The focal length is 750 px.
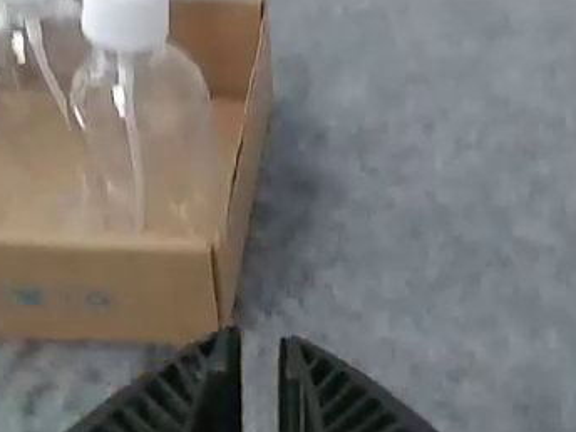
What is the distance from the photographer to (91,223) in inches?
14.27

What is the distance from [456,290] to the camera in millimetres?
324

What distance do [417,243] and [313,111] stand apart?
0.381 ft

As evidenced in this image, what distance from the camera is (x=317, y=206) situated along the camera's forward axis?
366 mm

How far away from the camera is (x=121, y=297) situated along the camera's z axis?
0.915 ft

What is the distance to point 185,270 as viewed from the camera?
0.866 ft

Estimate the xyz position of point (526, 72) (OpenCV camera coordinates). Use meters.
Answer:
(0.146, -0.088, 0.456)

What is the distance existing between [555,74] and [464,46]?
0.059 m

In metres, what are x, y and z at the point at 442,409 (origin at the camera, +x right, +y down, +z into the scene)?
(0.057, 0.071, 0.279)

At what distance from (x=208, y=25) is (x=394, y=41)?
136 millimetres

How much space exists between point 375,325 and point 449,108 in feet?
0.571

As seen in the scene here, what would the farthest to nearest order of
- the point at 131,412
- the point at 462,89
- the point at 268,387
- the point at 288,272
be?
the point at 462,89
the point at 288,272
the point at 268,387
the point at 131,412

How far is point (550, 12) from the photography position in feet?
1.630

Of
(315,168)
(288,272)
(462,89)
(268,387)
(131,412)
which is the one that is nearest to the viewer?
(131,412)

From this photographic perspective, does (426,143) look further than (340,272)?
Yes

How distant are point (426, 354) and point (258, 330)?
6.8cm

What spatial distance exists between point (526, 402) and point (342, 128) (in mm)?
188

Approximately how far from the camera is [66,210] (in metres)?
0.370

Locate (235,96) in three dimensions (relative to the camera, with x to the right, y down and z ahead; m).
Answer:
(-0.030, -0.067, 0.423)

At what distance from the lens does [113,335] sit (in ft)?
0.978

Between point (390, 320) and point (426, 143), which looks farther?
point (426, 143)

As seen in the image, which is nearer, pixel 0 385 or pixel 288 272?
pixel 0 385

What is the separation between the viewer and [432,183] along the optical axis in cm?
38.1
